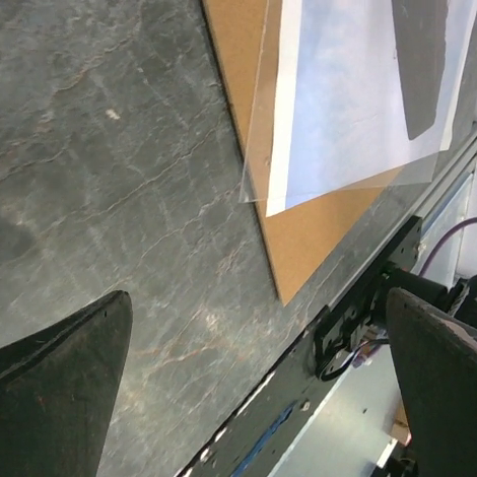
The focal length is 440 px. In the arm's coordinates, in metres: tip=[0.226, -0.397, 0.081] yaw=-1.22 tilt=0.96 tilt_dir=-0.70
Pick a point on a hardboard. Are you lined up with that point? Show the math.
Hardboard: at (304, 232)
Going straight down, the gripper lands at: (129, 242)
Error right in the picture ≈ 0.130 m
Error up in the picture ≈ -0.042 m (as if seen from straight overhead; perspective puts the point's pixel above the landing spot)
Picture right, in the arm's axes = (cos(yaw), sin(yaw)) = (cos(-1.22), sin(-1.22)) = (0.344, -0.939)
Picture up, in the arm's axes = (-sin(yaw), cos(yaw)) = (0.939, 0.344)
Move = error right × picture right + error up × picture up = 0.130 × (0.344, -0.939) + (-0.042) × (0.939, 0.344) = (0.005, -0.137) m
Goal = tip + move = (0.226, -0.397) + (0.005, -0.137) = (0.231, -0.534) m
Length of the move = √(0.005² + (-0.137)²) = 0.137 m
Lined up (within 0.02 m)? 0.137 ≥ 0.02, so no
